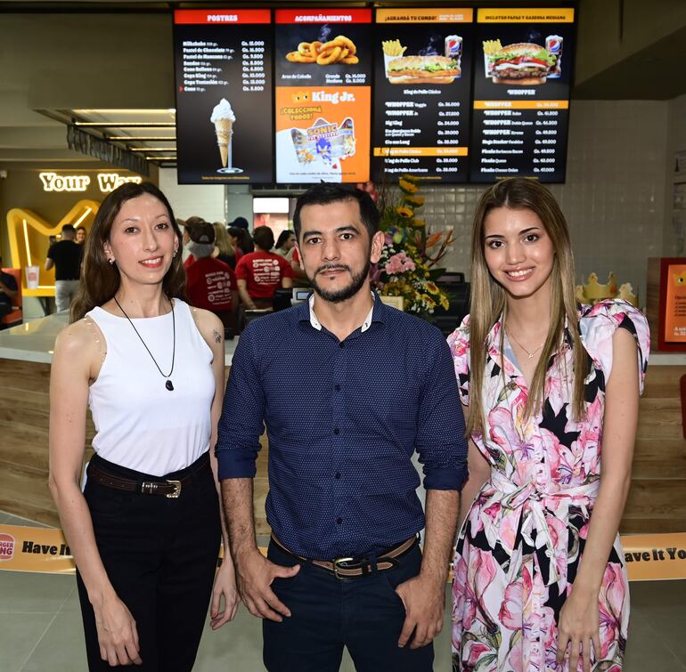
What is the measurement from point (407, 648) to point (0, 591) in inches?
99.8

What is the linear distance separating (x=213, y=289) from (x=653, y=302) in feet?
8.12

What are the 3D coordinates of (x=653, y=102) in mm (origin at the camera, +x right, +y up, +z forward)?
(2455, 1846, 5727)

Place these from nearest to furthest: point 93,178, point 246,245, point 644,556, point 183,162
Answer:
1. point 644,556
2. point 183,162
3. point 246,245
4. point 93,178

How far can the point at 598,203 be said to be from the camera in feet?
19.0

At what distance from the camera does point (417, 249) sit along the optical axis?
3184mm

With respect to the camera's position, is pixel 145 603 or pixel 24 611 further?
pixel 24 611

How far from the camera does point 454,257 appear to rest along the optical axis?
5805 mm

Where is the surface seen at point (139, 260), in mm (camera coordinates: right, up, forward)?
(-471, 175, 1674)

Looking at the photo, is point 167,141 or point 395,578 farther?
point 167,141

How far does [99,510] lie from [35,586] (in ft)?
7.00

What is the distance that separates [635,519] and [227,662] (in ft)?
7.16

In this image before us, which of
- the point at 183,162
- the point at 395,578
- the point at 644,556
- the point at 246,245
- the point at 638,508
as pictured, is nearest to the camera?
the point at 395,578

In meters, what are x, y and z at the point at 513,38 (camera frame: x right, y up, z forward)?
(1.13, 1.98, 4.81)

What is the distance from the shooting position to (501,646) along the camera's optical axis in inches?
63.2

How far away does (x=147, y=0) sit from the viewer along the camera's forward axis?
500 centimetres

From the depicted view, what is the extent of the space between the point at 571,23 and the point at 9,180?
45.2 feet

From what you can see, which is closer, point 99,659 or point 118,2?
point 99,659

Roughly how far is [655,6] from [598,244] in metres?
2.09

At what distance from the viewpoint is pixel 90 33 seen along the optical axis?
18.3ft

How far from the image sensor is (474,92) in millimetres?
4918

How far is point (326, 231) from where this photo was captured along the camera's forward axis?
61.0 inches

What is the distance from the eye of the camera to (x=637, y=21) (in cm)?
433
